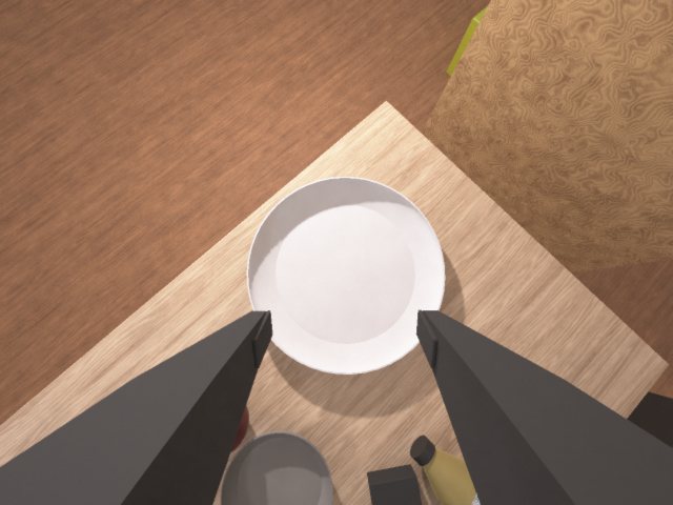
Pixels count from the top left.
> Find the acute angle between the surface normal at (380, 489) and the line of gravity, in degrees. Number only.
1
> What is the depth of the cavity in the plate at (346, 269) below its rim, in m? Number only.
0.023
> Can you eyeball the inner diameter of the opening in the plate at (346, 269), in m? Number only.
0.268
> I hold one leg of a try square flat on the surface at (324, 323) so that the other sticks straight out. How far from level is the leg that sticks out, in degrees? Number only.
90
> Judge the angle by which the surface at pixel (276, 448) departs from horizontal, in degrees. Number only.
0
